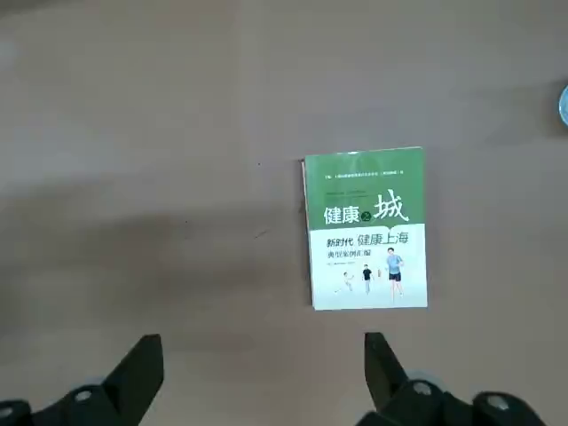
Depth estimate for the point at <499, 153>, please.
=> 53.3 cm.
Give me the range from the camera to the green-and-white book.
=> 51.8 cm.
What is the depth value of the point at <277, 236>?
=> 56.9 cm.
